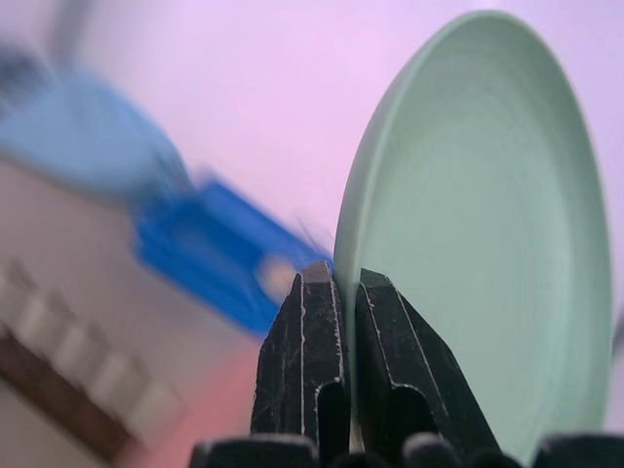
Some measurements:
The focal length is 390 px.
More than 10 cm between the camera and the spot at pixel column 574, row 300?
yes
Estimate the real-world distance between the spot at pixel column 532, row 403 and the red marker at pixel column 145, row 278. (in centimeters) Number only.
no red marker visible
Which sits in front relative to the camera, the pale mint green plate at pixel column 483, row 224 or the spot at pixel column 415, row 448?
spot at pixel column 415, row 448
